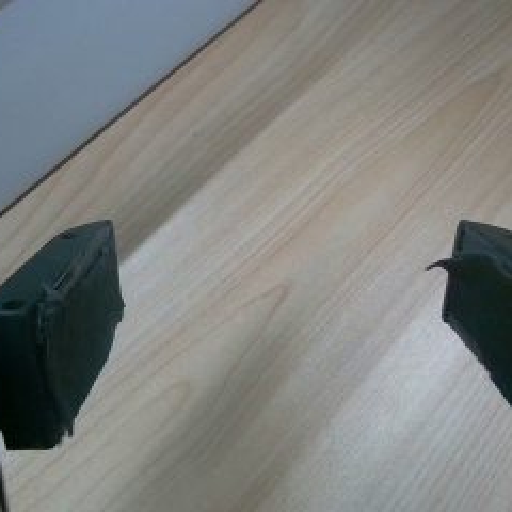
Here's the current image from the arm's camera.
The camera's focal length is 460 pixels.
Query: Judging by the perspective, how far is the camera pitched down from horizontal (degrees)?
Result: Approx. 71°.
